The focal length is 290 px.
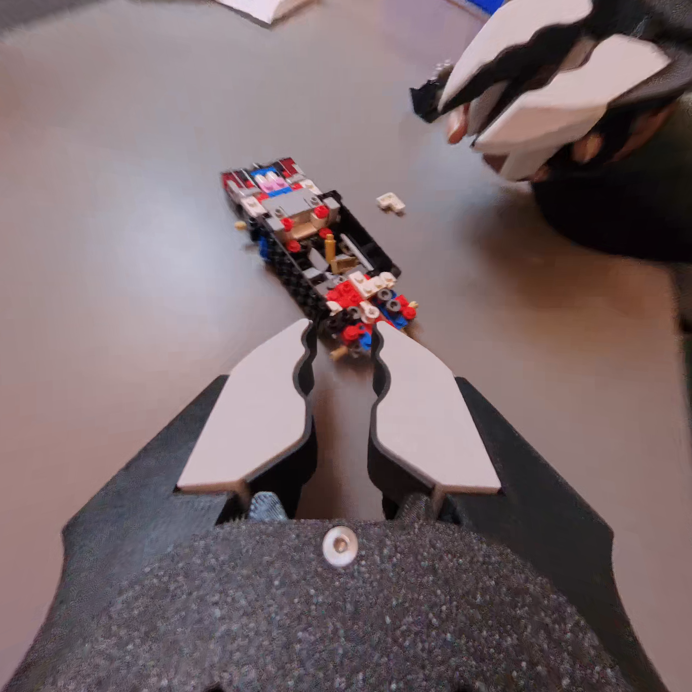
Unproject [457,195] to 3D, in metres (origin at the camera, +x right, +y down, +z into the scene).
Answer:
(0.096, -0.130, 0.251)

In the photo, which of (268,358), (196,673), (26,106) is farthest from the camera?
(26,106)

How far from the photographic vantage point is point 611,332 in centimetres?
23.0

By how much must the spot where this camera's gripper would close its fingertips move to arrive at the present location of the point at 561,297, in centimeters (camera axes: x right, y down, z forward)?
(17.3, -2.9, 8.9)

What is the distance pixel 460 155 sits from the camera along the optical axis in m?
0.277

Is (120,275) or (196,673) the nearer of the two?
(196,673)

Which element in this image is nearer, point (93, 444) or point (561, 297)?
point (93, 444)

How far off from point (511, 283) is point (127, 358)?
0.833 feet

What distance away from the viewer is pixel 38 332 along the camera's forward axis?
5.26 inches

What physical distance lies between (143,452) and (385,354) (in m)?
0.074

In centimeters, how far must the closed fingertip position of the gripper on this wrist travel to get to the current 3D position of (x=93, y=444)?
11.9

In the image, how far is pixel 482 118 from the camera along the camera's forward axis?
0.181m

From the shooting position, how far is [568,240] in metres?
0.265

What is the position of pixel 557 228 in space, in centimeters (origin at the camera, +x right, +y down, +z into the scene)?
(19.4, -10.7, 26.6)

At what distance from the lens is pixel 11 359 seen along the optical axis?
0.416ft

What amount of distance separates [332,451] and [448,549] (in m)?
0.100

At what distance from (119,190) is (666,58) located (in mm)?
289

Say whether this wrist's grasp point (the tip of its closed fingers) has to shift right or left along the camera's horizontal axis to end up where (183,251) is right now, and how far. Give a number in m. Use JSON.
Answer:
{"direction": "left", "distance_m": 0.093}

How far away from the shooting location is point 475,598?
4.3 cm

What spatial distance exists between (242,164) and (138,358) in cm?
15.3

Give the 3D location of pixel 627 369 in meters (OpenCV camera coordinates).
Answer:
(0.211, 0.018, 0.218)

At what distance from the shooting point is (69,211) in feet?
0.528

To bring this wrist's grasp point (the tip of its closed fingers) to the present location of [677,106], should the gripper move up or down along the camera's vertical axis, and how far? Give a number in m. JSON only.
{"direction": "up", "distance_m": 0.169}

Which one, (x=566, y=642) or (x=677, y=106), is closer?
(x=566, y=642)

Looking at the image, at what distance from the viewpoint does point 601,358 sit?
217 millimetres

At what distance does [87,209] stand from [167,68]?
0.154 meters

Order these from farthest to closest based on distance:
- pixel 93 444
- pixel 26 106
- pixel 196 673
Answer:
pixel 26 106
pixel 93 444
pixel 196 673
